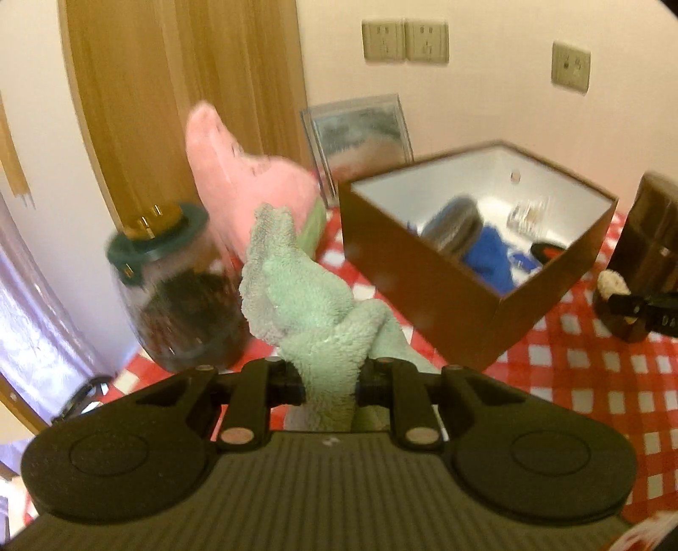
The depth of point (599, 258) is 38.4 centimetres.
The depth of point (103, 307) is 60.5 centimetres.
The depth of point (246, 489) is 4.4 centimetres.
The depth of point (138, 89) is 26.3 centimetres.
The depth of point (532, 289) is 22.4 centimetres.
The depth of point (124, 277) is 21.6 centimetres.
